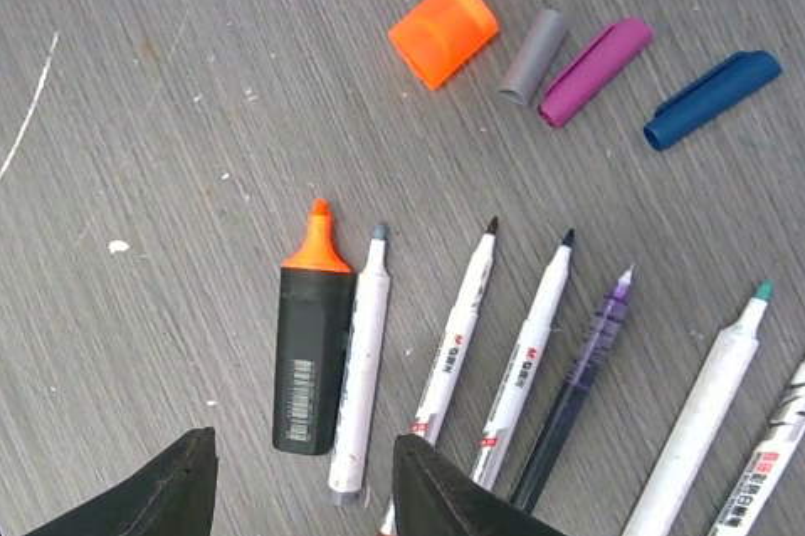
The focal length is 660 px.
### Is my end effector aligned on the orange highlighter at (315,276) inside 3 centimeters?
No

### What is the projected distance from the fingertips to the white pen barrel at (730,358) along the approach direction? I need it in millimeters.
Still 65 millimeters.

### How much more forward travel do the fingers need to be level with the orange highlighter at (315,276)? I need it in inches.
About 4.1 inches along the axis.

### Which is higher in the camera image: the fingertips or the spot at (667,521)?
The fingertips are higher in the camera image.

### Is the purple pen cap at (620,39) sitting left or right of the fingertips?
Easy: right.

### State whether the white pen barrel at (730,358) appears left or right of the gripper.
Right, that's it.

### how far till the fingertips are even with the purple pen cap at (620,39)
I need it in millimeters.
Close to 147 millimeters.

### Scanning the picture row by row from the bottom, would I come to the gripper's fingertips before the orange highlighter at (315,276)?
Yes.

